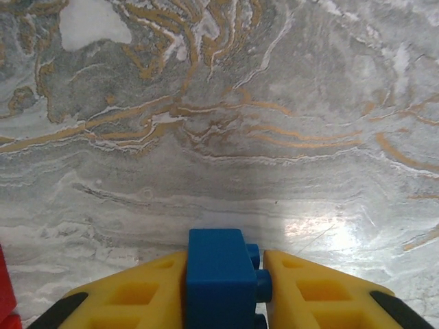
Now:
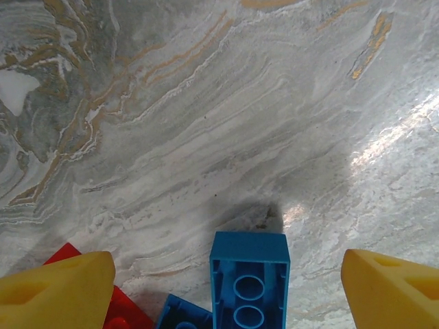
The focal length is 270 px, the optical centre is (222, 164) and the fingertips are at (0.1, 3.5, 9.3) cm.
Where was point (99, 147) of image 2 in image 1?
[142, 154]
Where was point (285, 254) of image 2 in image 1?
out of view
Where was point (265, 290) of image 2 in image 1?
out of view
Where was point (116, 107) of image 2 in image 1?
[198, 131]
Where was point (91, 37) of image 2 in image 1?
[231, 51]
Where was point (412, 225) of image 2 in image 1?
out of view
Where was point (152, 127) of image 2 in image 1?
[219, 176]
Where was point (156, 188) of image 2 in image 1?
[170, 236]
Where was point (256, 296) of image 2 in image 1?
out of view
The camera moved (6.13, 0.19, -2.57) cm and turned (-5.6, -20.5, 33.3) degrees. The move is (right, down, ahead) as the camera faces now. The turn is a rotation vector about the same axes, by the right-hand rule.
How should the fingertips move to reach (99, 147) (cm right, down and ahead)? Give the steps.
Match in image 1: (142, 154)
Lens distortion: small
With the camera's turn undone = (142, 154) rotated by (5.6, 20.5, -33.3) degrees = (236, 147)
Shift in x = 236 - 99 = 137 px
Pixels from centre = 236 - 222 = 14 px
Depth = (focal length * move right - pixels from centre * move ahead) / shift = (270 * 6.13 - 14 * (-2.57)) / 137 = (1655.1 - (-35.98)) / 137 = 1691.08 / 137 = 12.3 cm
Right of the camera = (x - centre x) * depth / focal length = (99 - 222) * 12.3 / 270 = -5.6 cm
Down from the camera = (y - centre y) * depth / focal length = (147 - 164) * 12.3 / 270 = -0.8 cm
Offset = (right, down, depth) - fingertips = (-5.6, -0.8, 12.3) - (0.1, 3.5, 9.3) = (-5.7, -4.3, 3.0) cm
Between the fingers? no
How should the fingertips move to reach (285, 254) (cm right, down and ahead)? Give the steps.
Match in image 1: out of view, so can't triangulate
Depth ≈ 10.7 cm
Right of the camera = (x - centre x) * depth / focal length = (285 - 222) * 10.7 / 270 = 2.5 cm
Down from the camera = (y - centre y) * depth / focal length = (254 - 164) * 10.7 / 270 = 3.6 cm
Offset = (right, down, depth) - fingertips = (2.5, 3.6, 10.7) - (0.1, 3.5, 9.3) = (2.4, 0.1, 1.4) cm
Between the fingers? maybe
